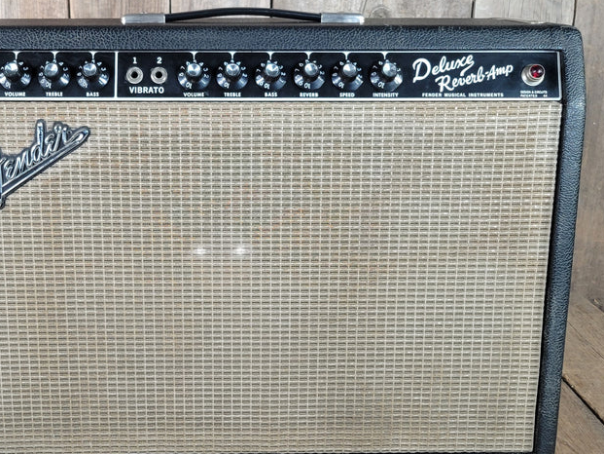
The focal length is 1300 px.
[request] From this vantage point, how far off is the fender logo badge in m?
[reply] around 1.21 m
[request] Estimate how far from the lens the guitar amplifier located at column 246, row 240 is. (in m)
[reply] around 1.23 m
[request] Give me the depth of the amplifier handle. (in m)
[reply] around 1.26 m
